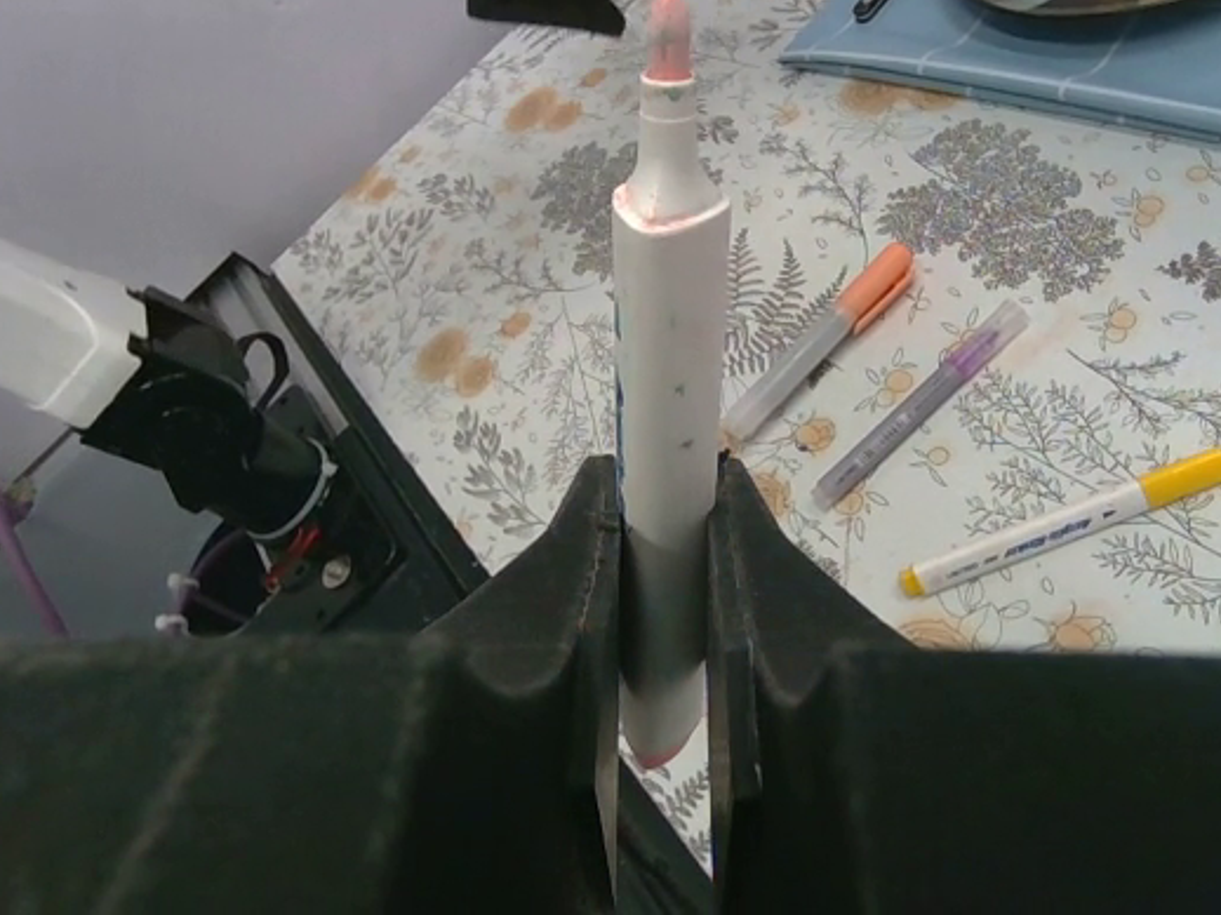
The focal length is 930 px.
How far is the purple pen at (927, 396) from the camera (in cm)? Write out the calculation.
Actual size ≈ 11.9 cm
Edges: (816, 502), (1021, 308)
Apparent size = √((1021 − 816)² + (502 − 308)²) = 282 px
Distance from the camera = focal length × actual size / apparent size = 930 × 11.9 / 282 = 39.2 cm
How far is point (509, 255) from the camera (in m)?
0.600
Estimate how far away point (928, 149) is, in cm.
47.8
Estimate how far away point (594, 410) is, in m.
0.488
